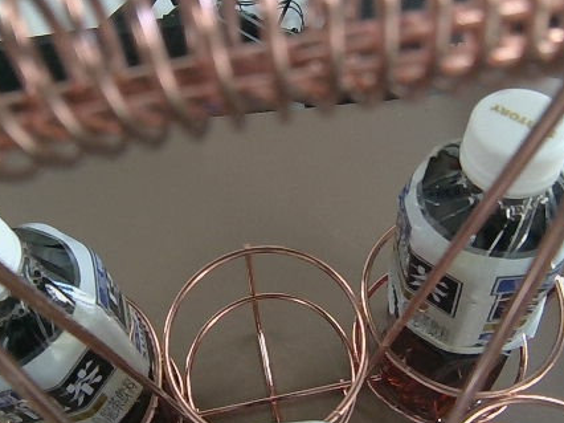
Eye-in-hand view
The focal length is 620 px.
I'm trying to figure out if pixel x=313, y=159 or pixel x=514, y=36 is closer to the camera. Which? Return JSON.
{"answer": "pixel x=514, y=36"}
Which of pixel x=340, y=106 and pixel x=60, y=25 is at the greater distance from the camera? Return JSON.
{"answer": "pixel x=340, y=106"}
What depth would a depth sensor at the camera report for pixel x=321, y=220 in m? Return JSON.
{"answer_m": 0.418}
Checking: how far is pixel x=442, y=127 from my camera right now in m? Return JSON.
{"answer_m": 0.454}
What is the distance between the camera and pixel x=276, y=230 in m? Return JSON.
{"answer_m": 0.415}
